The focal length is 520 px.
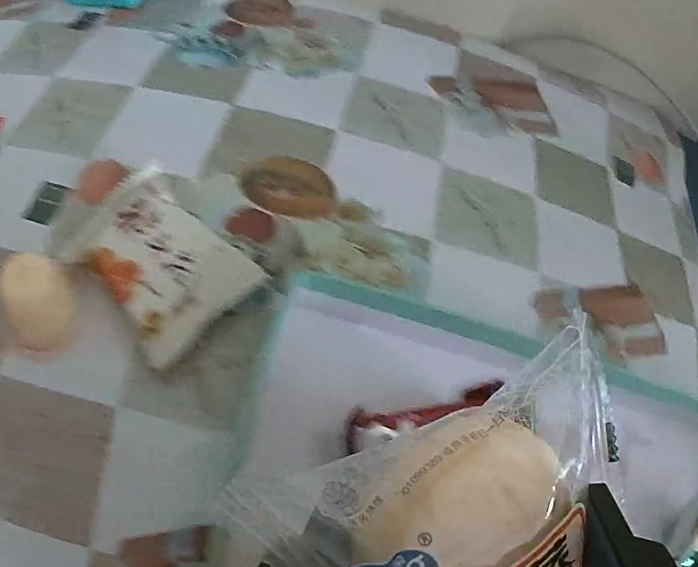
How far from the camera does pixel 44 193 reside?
24.8 cm

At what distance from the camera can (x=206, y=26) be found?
33.6 cm

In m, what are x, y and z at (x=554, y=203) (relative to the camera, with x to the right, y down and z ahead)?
(0.134, -0.057, 0.324)

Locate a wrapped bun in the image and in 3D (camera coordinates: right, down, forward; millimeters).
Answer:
[457, 527], at (19, 44, 85)

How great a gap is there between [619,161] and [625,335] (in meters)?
0.164

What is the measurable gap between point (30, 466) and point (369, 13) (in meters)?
0.374

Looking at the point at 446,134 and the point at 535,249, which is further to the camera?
the point at 446,134

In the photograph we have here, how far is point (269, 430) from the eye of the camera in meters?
0.216

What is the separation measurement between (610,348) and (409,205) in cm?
14.8

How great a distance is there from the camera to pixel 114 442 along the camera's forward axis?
0.201 metres

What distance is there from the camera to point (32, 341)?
20.4 cm

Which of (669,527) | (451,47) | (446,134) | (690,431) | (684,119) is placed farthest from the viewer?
(684,119)

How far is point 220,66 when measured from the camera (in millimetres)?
317

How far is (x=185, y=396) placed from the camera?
218 mm

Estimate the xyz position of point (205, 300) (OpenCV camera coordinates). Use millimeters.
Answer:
(-64, 6, 226)

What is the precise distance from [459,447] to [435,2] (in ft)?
1.287

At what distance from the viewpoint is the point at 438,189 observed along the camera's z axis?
304mm

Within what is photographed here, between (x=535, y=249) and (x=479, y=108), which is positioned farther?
(x=479, y=108)
